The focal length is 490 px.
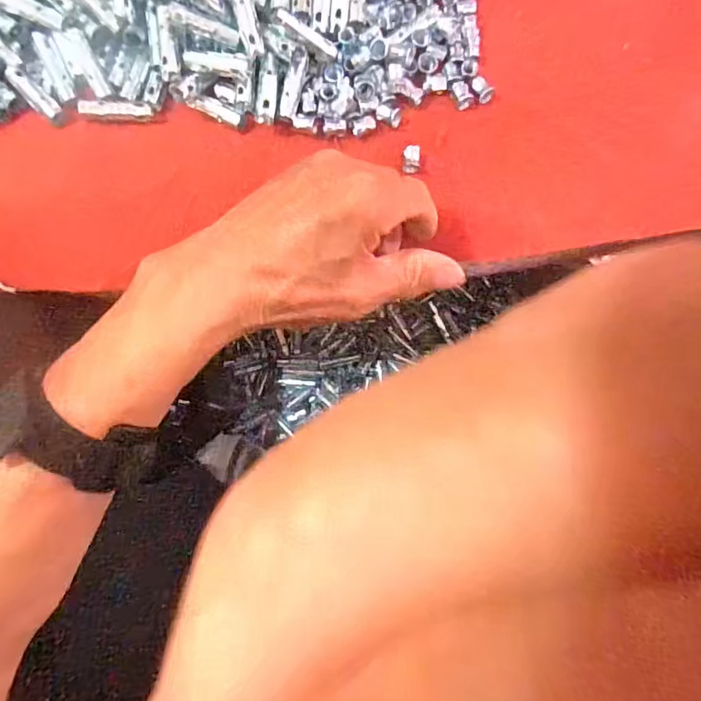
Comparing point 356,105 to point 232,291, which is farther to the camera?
point 356,105

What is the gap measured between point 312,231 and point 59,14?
202mm

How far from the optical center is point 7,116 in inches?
10.56

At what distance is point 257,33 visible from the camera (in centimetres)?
25.4

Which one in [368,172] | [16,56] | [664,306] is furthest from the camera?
[664,306]

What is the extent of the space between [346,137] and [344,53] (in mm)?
47

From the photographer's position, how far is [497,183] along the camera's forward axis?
0.275m

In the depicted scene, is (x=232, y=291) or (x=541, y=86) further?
(x=541, y=86)

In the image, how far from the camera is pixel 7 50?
0.855 ft

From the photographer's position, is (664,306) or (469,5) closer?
(469,5)

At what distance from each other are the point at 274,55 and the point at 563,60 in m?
0.172

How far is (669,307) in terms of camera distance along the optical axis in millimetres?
429

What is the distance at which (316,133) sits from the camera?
0.897ft

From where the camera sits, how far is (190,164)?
0.273 meters

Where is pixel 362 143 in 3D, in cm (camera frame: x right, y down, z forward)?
(0.7, -12.2, 27.3)

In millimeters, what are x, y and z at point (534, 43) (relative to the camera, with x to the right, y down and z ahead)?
(111, -187, 278)

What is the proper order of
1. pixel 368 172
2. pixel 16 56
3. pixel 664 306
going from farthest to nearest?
pixel 664 306 → pixel 16 56 → pixel 368 172

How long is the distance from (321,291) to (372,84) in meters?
0.137

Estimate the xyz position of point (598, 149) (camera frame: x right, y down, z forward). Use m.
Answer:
(0.145, -0.119, 0.275)

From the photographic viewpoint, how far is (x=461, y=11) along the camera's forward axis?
0.271 metres

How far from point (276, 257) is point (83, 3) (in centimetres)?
19.7

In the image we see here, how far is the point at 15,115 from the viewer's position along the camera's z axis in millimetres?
269

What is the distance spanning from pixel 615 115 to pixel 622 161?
1.15 inches
